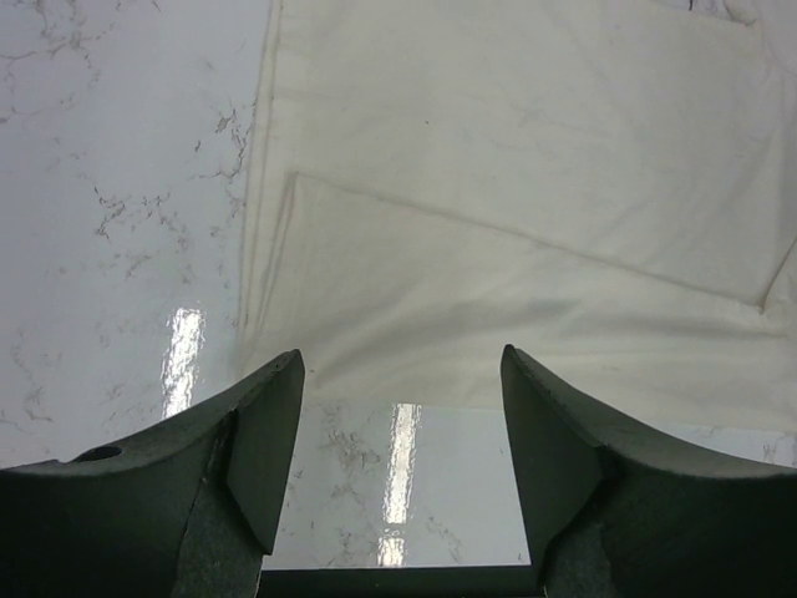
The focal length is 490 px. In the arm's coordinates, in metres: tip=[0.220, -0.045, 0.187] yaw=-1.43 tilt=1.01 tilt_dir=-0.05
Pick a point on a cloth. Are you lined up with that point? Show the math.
Cloth: at (595, 150)
Spot straight below the gripper: (325, 356)
Gap right in the picture ≈ 0.214 m
Gap up in the picture ≈ 0.162 m
Picture right, in the arm's axes = (cos(yaw), sin(yaw)) = (cos(-1.43), sin(-1.43)) = (0.140, -0.990)
Picture up, in the arm's axes = (-sin(yaw), cos(yaw)) = (0.990, 0.140)
Move = gap right * picture right + gap up * picture up = 0.214 * (0.140, -0.990) + 0.162 * (0.990, 0.140) = (0.190, -0.189) m
Goal = tip + move = (0.220, -0.045) + (0.190, -0.189) = (0.410, -0.234) m
Distance to move = sqrt(0.190^2 + (-0.189)^2) = 0.268 m
Lined up (within 0.02 m)? 0.268 >= 0.02, so no
